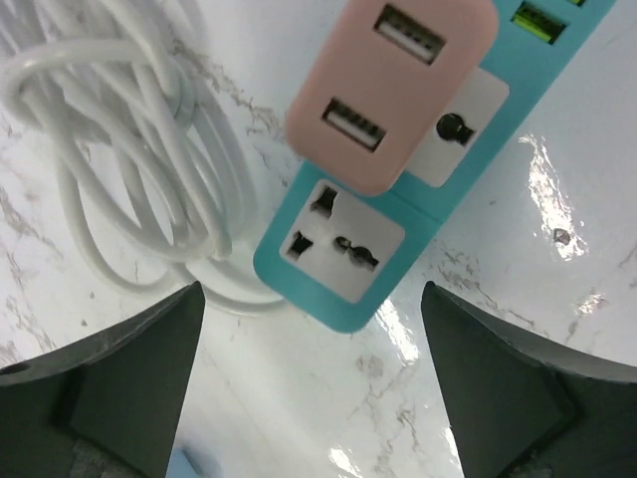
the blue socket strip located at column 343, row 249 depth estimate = 13.3 cm
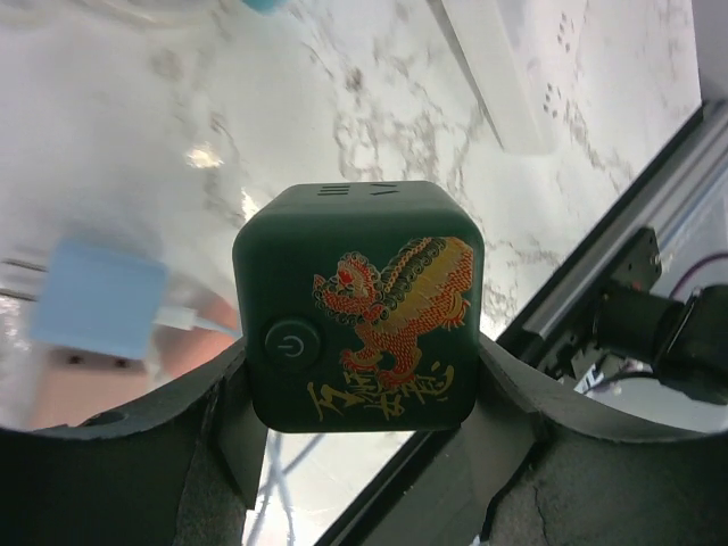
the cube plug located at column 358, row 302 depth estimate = 10.1 cm
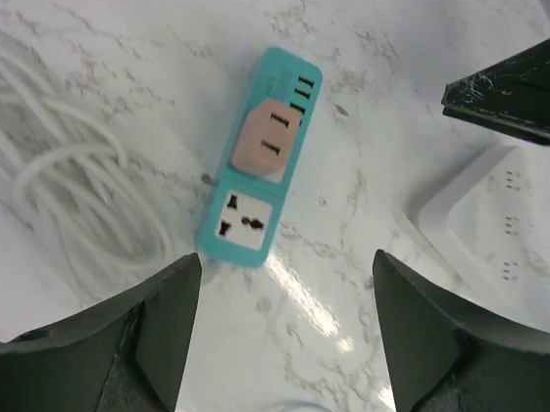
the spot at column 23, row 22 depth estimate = 25.8 cm
